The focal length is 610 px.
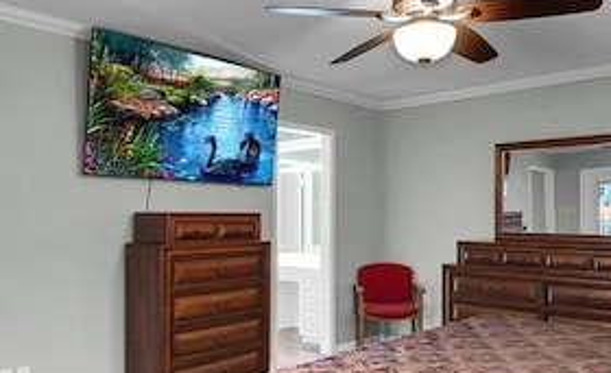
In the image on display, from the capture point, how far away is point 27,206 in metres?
3.58

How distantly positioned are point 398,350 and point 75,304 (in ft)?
7.03

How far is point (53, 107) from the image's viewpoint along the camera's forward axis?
12.3 feet

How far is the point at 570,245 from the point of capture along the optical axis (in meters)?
4.68

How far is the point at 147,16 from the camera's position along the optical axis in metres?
3.68

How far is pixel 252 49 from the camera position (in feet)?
14.2

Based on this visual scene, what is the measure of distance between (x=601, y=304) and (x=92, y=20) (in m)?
3.82

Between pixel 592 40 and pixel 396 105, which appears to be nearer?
pixel 592 40

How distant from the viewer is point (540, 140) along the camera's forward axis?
5.00 metres

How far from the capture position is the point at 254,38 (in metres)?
4.09

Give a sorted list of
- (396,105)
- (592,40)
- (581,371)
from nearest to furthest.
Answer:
(581,371) < (592,40) < (396,105)

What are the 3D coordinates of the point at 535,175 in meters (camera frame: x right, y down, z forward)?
(1.91, -0.07, 5.05)

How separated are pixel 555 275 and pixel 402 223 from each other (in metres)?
1.76

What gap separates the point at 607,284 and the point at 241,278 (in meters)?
2.58

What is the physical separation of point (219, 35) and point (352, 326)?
3017 mm

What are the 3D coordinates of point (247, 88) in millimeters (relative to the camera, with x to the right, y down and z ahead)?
(-416, -688, 4563)

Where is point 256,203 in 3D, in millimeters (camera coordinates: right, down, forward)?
(-388, 159, 4890)

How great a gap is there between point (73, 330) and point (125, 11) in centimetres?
193

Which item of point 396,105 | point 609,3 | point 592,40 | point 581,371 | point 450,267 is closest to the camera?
point 581,371

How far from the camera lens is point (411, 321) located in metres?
5.72

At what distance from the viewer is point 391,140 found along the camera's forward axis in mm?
6080

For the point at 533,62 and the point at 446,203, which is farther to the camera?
the point at 446,203
